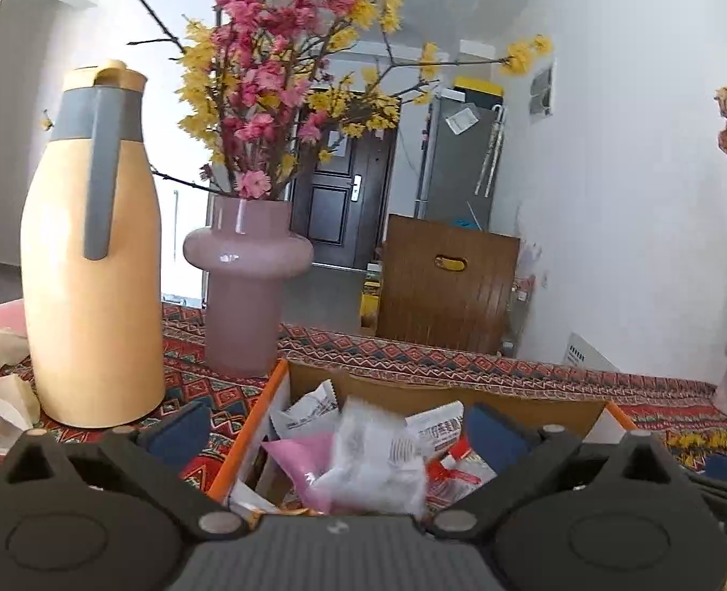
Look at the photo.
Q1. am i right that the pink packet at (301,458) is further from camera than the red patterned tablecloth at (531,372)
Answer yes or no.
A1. no

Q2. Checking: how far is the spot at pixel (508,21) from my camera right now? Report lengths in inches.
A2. around 98.9 inches

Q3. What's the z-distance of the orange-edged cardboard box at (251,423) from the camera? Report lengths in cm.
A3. around 24.0 centimetres

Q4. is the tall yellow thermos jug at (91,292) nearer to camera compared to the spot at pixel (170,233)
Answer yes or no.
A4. yes

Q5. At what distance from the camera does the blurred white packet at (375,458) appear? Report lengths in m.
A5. around 0.222 metres

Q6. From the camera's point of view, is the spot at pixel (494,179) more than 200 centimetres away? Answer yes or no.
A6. yes

